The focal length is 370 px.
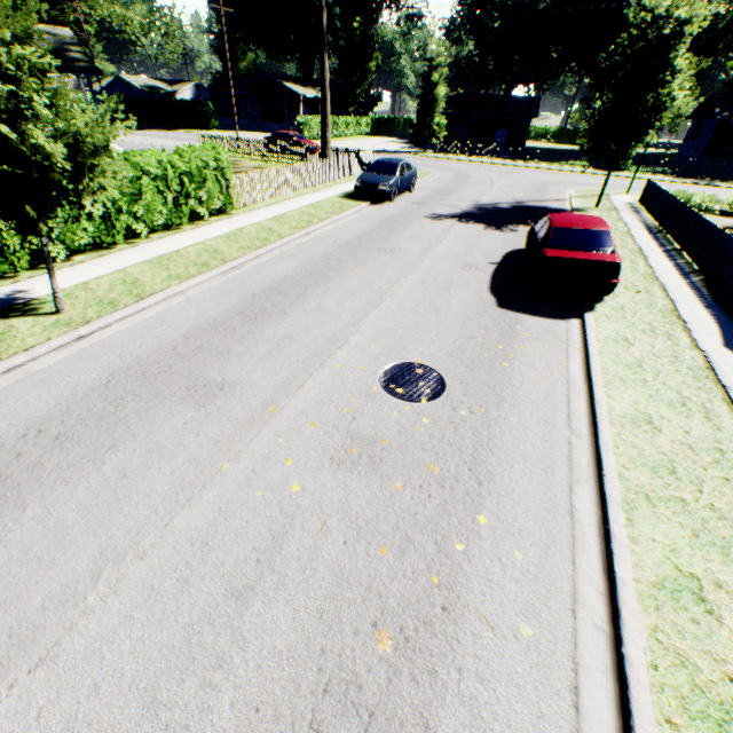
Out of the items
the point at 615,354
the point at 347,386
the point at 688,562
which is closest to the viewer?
the point at 688,562

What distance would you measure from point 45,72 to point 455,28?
78852 mm

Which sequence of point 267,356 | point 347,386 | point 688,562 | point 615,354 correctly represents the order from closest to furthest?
point 688,562 < point 347,386 < point 267,356 < point 615,354

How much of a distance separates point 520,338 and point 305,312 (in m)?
4.62

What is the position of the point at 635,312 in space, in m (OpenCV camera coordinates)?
(6.38, -1.29, 8.70)

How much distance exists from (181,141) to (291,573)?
43727mm

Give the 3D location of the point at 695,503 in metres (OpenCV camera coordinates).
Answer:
(3.93, 1.64, 4.38)

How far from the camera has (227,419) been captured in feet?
17.3

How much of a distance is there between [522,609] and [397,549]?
1.26 meters

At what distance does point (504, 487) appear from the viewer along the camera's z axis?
4562mm

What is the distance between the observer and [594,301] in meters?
9.08

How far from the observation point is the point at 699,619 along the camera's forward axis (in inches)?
132

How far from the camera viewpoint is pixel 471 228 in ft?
47.9

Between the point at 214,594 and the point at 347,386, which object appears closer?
the point at 214,594

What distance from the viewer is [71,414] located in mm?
5207

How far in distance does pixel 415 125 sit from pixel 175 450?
41.8m

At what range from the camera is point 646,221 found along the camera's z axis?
16781 millimetres

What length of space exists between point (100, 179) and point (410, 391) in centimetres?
683

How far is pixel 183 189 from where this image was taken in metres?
12.4

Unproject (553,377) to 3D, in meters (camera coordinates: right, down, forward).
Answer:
(3.35, 0.19, 6.55)

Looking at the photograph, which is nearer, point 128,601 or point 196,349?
point 128,601

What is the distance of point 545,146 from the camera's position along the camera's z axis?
58094mm

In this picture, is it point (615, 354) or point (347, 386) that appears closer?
point (347, 386)
